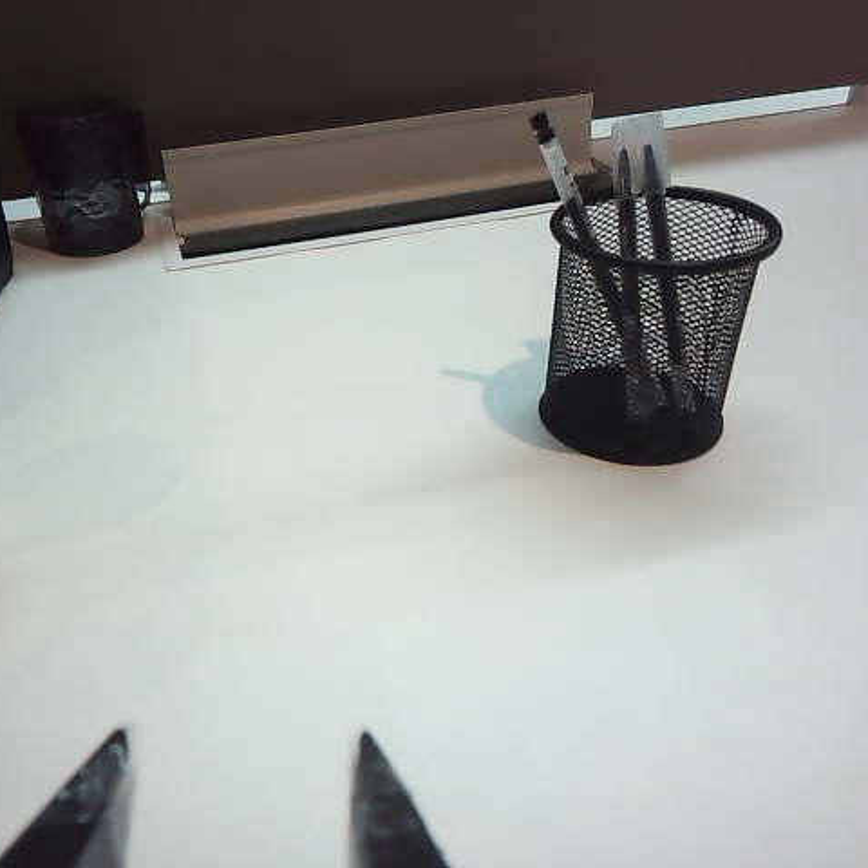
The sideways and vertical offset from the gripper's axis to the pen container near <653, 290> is 13.7 cm to the right and 2.7 cm down.
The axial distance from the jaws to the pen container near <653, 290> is 24.6 cm.
